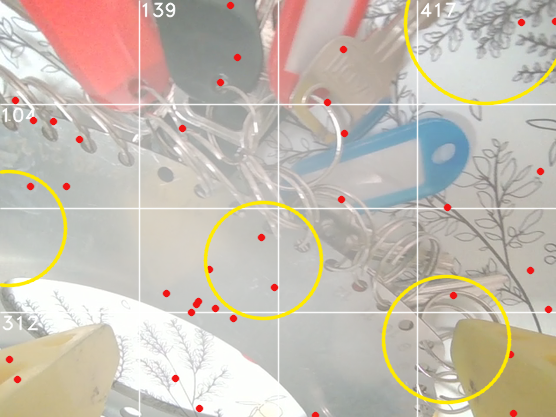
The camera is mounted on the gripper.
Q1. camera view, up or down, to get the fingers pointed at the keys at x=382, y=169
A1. Up.

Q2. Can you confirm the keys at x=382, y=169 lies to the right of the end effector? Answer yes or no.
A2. Yes.

